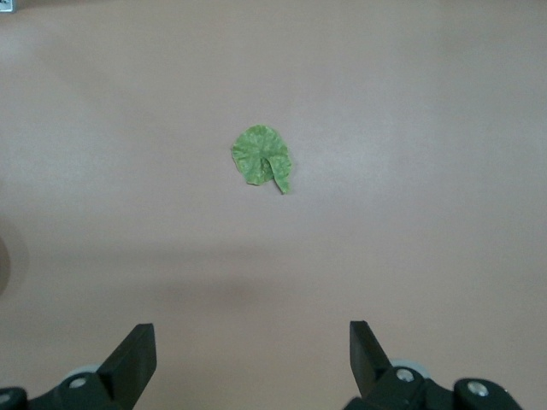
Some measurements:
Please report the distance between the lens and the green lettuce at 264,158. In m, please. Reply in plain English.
It's about 0.65 meters away.
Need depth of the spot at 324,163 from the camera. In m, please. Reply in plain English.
About 0.65 meters.
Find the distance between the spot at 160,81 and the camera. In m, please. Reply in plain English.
0.65 meters or so.
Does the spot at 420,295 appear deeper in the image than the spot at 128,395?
Yes.
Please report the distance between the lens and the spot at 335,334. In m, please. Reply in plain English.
0.66 meters from the camera.
